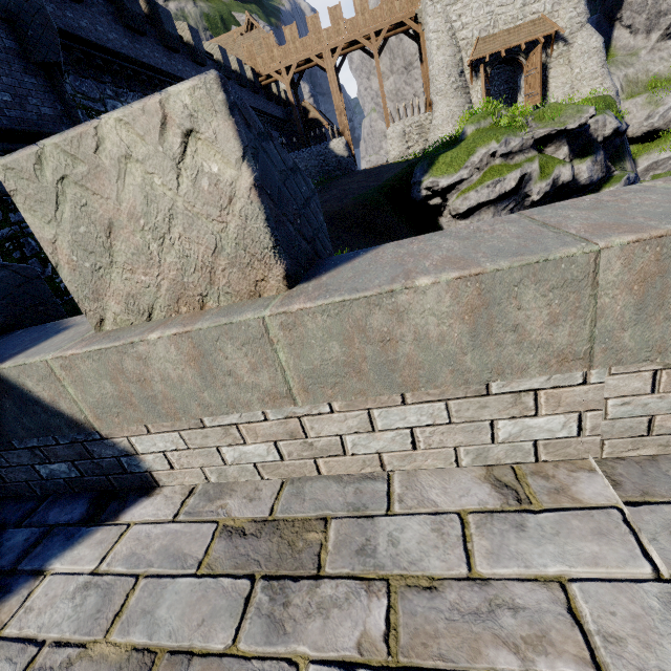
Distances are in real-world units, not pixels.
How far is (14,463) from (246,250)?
7.84 feet

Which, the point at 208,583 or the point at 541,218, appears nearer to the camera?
the point at 208,583

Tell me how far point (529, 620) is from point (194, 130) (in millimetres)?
2322

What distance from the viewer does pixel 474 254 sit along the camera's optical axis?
1.50 m

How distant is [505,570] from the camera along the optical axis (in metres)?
1.31

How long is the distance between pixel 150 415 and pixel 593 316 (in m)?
2.25

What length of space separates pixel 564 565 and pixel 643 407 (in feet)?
2.50

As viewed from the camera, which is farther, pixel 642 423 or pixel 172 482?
pixel 172 482

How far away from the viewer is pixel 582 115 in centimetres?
1656

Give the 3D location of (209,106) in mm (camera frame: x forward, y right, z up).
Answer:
(1435, -540, 980)

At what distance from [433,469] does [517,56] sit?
110 feet

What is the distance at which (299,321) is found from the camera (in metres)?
1.52

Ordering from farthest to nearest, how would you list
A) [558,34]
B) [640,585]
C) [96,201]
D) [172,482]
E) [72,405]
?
1. [558,34]
2. [172,482]
3. [72,405]
4. [96,201]
5. [640,585]

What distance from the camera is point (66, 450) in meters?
2.23

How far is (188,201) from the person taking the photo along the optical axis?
1633 millimetres

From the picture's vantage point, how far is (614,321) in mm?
1312

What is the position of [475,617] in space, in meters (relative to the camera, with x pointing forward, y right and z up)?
(1.21, 0.51, -1.02)

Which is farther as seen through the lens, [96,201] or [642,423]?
[96,201]

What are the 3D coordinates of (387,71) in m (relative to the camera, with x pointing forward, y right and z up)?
(59.50, 9.20, 46.76)

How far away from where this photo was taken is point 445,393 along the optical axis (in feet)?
5.21

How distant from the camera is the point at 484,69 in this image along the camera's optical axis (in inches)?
964

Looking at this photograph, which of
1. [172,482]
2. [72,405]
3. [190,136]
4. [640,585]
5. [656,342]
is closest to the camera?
[640,585]

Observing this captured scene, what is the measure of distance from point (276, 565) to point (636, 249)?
6.46ft
